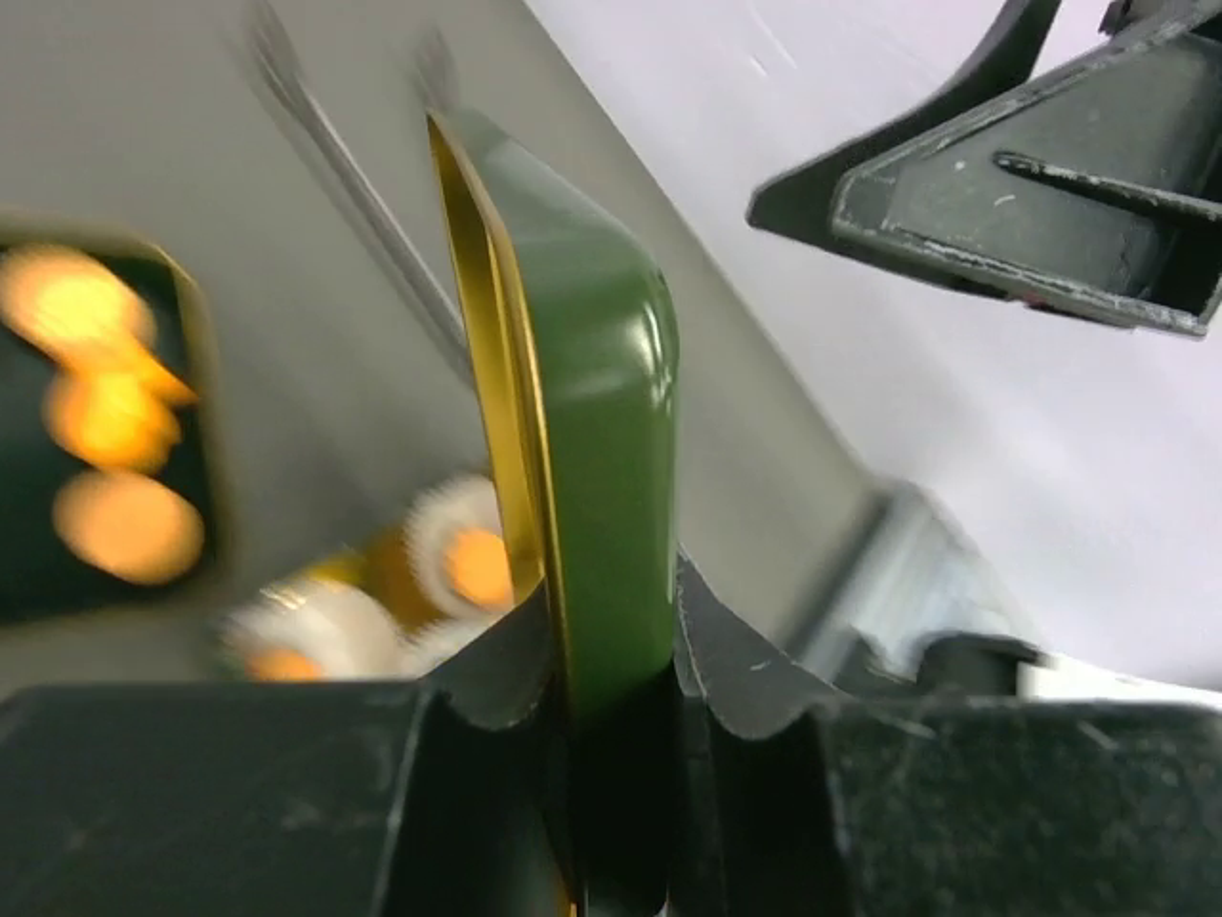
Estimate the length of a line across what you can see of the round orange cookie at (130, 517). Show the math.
Actual size ~ 4.2 cm
Opposite edges: (107, 570), (149, 478)
Apparent size = sqrt((149 - 107)**2 + (570 - 478)**2) = 101 px
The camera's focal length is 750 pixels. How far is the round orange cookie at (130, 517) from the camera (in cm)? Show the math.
Distance from the camera = focal length * actual size / apparent size = 750 * 4.2 / 101 = 31.2 cm
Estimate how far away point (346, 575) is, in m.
0.364
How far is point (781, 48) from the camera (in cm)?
59.5
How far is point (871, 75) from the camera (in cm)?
57.0
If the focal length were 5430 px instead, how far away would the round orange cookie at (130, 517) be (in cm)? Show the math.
Distance from the camera = focal length * actual size / apparent size = 5430 * 4.2 / 101 = 225.8 cm
